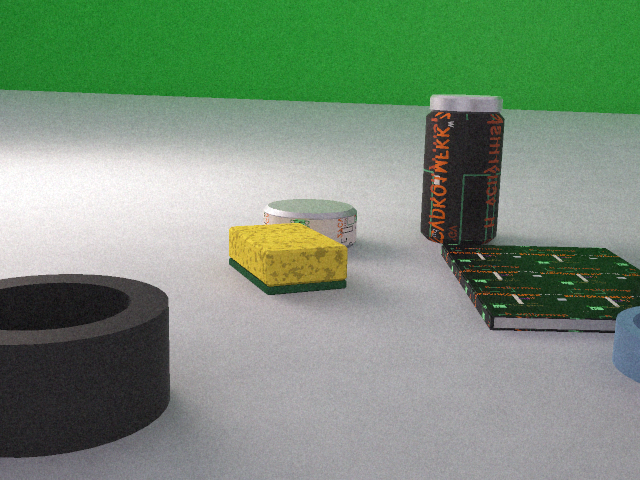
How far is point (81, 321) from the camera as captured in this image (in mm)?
411

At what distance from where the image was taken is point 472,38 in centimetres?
356.4

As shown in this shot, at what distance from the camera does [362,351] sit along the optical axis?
45.9 cm

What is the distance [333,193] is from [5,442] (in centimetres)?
74.1

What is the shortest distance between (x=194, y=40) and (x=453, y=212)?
347.5cm

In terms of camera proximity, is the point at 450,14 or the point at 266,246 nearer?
the point at 266,246

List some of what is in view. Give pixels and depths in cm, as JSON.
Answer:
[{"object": "book", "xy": [545, 286], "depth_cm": 57.3}]

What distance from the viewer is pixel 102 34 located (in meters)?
4.148

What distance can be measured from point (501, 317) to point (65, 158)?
1.013 meters

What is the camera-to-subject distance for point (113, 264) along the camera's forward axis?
0.643 meters

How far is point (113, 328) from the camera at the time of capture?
1.112 feet

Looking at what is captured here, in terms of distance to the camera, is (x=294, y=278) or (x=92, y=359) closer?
(x=92, y=359)

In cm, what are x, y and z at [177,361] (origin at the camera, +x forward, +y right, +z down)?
(43.7, -7.7, 6.6)

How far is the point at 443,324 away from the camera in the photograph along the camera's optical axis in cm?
51.2

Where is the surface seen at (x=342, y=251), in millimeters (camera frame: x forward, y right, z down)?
(582, 16, 8)

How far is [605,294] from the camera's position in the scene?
556 millimetres

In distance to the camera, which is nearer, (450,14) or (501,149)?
(501,149)

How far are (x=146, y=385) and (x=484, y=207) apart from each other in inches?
17.86
